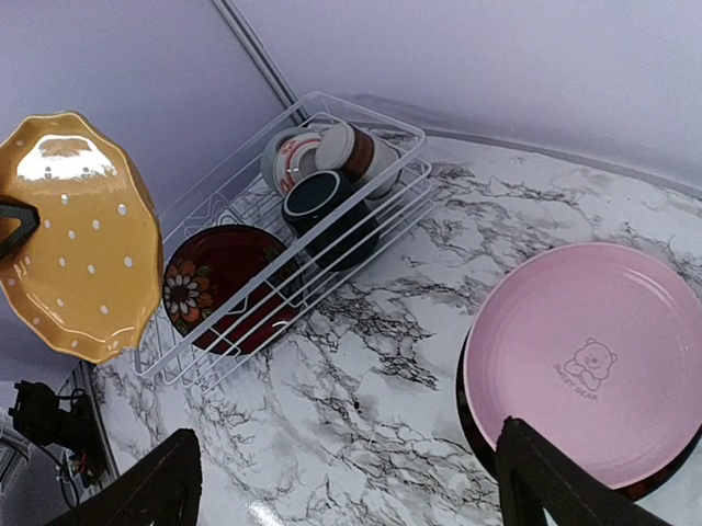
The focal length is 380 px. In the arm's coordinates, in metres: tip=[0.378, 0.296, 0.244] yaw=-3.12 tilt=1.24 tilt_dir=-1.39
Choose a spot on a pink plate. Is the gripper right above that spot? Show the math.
Pink plate: at (584, 345)
Spot straight below the gripper: (469, 499)
Offset right in the image ≈ 0.115 m
Offset up in the image ≈ 0.092 m
Image right, in the arm's axes = (cos(yaw), sin(yaw)) = (cos(-3.12), sin(-3.12)) = (-1.000, -0.022)
Image up, in the arm's axes = (-sin(yaw), cos(yaw)) = (0.022, -1.000)
Move = offset right · image right + offset up · image up = 0.115 · (-1.000, -0.022) + 0.092 · (0.022, -1.000) = (-0.113, -0.095) m
Target = tip + move = (0.378, 0.296) + (-0.113, -0.095) = (0.265, 0.201) m
Length of the move = √((-0.113)² + (-0.095)²) = 0.148 m
Lined up (within 0.02 m)? 0.148 ≥ 0.02, so no
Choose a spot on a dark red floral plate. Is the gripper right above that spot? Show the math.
Dark red floral plate: at (211, 267)
Spot straight below the gripper: (469, 499)
Offset right in the image ≈ -0.218 m
Offset up in the image ≈ 0.240 m
Image right, in the arm's axes = (cos(yaw), sin(yaw)) = (cos(-3.12), sin(-3.12)) = (-1.000, -0.022)
Image up, in the arm's axes = (-sin(yaw), cos(yaw)) = (0.022, -1.000)
Move = offset right · image right + offset up · image up = -0.218 · (-1.000, -0.022) + 0.240 · (0.022, -1.000) = (0.223, -0.235) m
Target = tip + move = (0.378, 0.296) + (0.223, -0.235) = (0.601, 0.061) m
Length of the move = √(0.223² + (-0.235)²) = 0.324 m
Lined up (within 0.02 m)? 0.324 ≥ 0.02, so no
